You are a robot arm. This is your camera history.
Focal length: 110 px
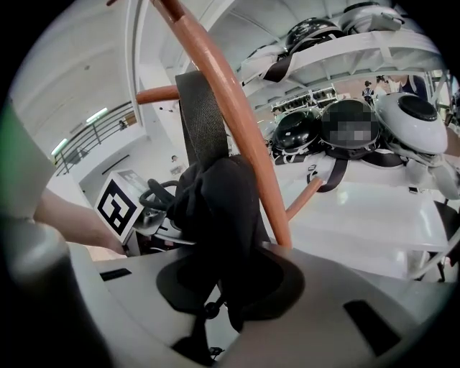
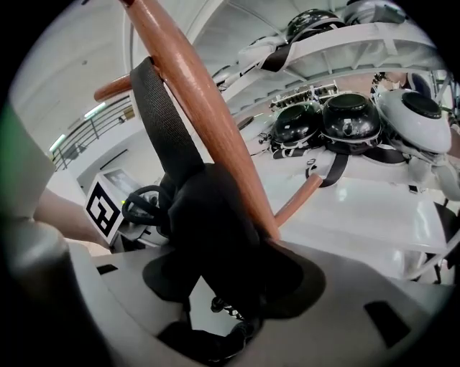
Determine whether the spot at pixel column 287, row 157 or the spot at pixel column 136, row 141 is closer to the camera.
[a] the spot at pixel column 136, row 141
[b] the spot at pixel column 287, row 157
[b]
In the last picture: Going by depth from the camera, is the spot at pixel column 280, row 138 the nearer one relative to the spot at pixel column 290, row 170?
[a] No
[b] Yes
[a]
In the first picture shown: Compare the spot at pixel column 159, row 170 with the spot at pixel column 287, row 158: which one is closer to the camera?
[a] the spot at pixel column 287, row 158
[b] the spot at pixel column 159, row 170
[a]
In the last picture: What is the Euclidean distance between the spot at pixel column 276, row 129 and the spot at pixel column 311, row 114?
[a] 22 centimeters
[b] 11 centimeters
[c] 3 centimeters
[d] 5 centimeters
[a]
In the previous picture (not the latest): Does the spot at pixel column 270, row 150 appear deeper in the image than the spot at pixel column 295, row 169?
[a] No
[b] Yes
[b]
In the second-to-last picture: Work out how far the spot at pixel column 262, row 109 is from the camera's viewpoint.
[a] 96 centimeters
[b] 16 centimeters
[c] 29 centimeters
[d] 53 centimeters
[a]
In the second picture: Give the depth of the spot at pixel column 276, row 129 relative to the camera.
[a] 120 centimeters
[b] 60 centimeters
[b]
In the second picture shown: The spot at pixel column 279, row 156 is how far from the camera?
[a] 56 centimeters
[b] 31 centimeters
[a]
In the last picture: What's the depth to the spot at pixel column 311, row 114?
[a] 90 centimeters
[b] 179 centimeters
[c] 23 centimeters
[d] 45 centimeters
[d]
